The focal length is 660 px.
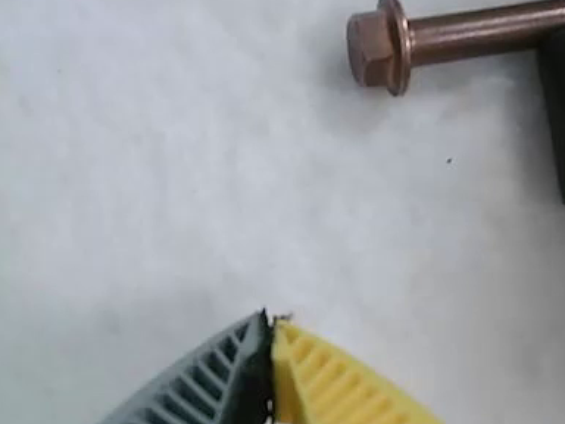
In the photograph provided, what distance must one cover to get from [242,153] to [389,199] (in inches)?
1.47

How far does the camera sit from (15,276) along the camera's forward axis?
0.16 metres

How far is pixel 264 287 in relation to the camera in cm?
15.6

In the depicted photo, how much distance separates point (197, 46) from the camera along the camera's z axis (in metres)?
0.17

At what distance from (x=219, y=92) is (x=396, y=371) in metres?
0.08

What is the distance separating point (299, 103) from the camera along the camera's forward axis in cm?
16.3

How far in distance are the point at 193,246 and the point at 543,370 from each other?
0.09 m

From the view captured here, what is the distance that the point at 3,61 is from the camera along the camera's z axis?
0.572 ft

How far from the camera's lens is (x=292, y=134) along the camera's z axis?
162 mm

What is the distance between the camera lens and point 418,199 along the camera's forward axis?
15.6cm

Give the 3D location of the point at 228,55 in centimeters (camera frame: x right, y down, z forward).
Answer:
(-1.3, -3.9, 16.8)

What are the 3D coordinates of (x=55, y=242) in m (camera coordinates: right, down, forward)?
(-0.055, 0.007, 0.163)

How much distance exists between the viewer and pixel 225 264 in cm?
15.8

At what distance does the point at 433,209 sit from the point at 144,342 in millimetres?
74
